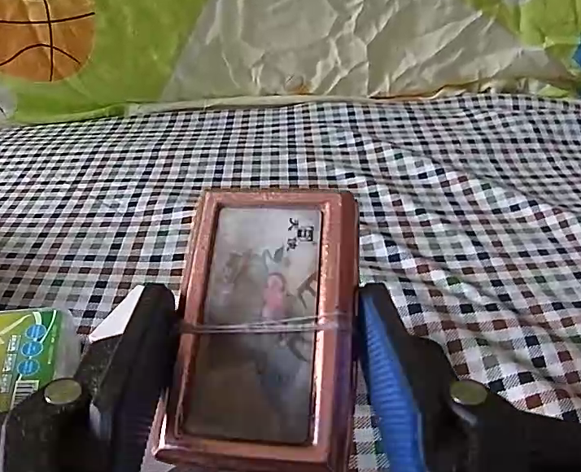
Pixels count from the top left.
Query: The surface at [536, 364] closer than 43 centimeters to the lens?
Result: yes
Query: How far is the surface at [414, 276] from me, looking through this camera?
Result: 26.7 centimeters
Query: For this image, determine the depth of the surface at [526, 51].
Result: 45.1 centimeters
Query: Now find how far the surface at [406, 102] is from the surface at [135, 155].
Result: 25.6 centimeters
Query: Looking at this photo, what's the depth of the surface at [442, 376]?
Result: 8.4 centimeters
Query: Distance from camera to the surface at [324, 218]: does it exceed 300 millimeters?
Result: no
